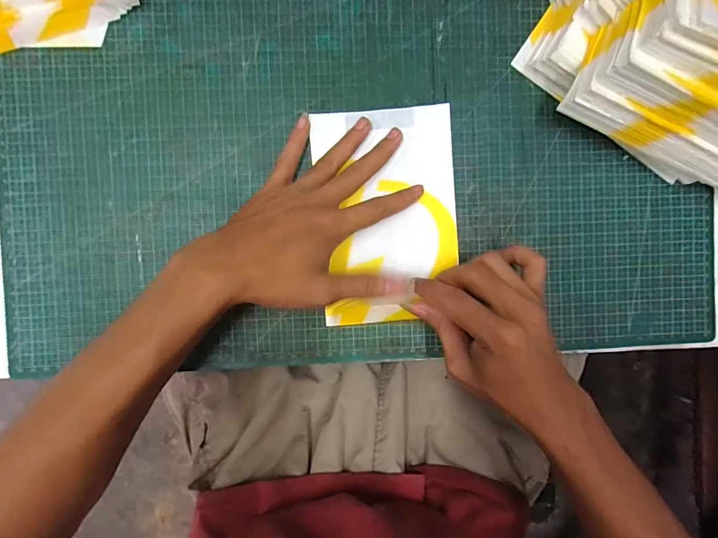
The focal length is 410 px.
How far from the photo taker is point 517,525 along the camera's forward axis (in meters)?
0.43

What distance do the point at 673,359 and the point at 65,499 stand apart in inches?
54.27

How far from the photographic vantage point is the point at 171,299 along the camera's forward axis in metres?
0.26

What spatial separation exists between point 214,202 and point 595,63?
0.30m

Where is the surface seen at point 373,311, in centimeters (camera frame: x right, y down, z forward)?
(1.2, 3.4, 33.4)

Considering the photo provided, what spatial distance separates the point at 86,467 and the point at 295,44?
33.6 centimetres

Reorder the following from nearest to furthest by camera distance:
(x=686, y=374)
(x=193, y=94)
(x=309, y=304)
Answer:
(x=309, y=304), (x=193, y=94), (x=686, y=374)

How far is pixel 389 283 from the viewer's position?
0.938ft

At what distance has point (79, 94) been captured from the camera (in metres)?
0.32

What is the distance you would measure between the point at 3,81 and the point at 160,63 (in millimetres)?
120

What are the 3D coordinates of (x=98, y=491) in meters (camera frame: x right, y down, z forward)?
(-0.181, 0.155, 0.285)

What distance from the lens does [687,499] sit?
1.11 m

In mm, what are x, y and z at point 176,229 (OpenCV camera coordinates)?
(-147, -32, 332)

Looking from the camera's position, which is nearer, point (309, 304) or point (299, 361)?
point (309, 304)

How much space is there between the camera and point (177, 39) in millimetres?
326

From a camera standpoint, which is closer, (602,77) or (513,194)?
(602,77)

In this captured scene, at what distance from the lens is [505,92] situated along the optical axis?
0.34 metres

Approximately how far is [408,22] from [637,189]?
0.791ft

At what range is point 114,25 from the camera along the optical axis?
12.72 inches

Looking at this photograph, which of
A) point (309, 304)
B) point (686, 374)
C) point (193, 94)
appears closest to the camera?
point (309, 304)

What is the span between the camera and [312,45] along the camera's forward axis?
0.33 meters

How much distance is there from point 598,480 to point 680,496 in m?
1.21

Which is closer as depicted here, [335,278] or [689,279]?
[335,278]
